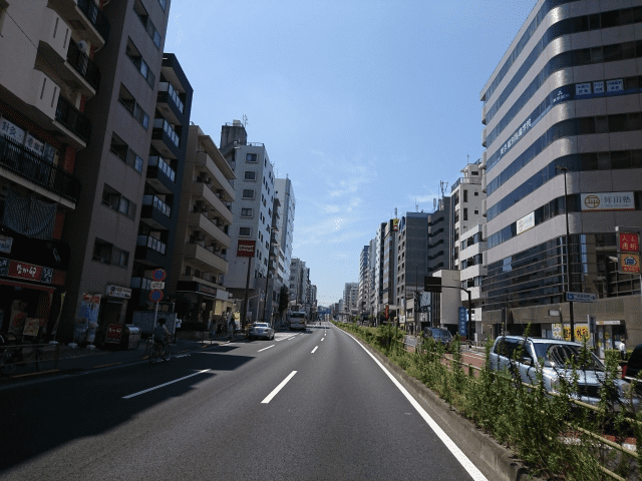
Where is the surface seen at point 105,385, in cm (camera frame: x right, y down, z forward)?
(-506, 341, 951)

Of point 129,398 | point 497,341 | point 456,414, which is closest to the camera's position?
point 456,414

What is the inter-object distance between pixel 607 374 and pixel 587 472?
985mm

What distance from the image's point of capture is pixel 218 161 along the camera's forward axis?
4494 cm

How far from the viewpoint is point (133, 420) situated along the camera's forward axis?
6.31 m

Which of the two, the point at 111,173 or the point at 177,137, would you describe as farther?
the point at 177,137

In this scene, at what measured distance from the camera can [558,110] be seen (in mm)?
34062

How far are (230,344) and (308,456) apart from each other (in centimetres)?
2325

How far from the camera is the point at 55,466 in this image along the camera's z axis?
14.0 feet

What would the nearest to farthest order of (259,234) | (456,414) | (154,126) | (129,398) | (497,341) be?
(456,414), (129,398), (497,341), (154,126), (259,234)

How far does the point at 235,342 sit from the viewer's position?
29547mm

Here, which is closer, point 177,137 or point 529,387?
point 529,387

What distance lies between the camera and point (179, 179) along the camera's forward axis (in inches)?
1339

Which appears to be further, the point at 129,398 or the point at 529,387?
the point at 129,398

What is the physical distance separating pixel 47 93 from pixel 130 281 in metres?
13.5

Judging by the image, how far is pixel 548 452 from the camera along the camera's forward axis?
398 centimetres

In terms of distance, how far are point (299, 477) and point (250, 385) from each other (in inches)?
249

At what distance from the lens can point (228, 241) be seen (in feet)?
156

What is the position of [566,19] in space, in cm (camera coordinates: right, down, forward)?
(2120, -1912, 3497)

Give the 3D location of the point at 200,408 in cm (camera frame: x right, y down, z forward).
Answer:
(-220, 305, 735)

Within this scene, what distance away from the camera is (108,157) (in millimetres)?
22516

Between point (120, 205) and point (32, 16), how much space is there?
428 inches

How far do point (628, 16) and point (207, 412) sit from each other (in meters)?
43.4
